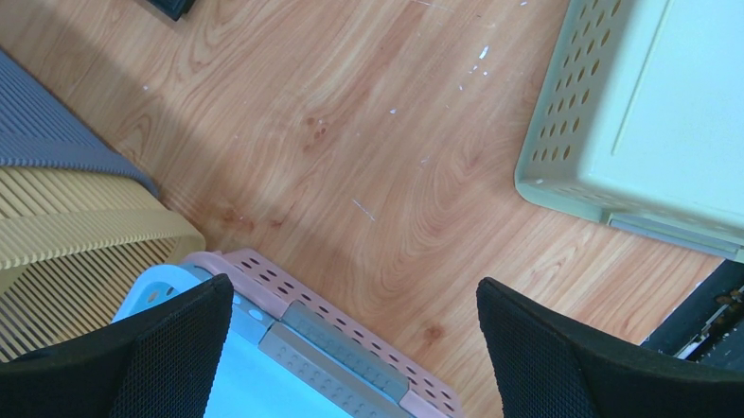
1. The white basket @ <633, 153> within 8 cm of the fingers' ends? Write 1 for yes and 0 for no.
0
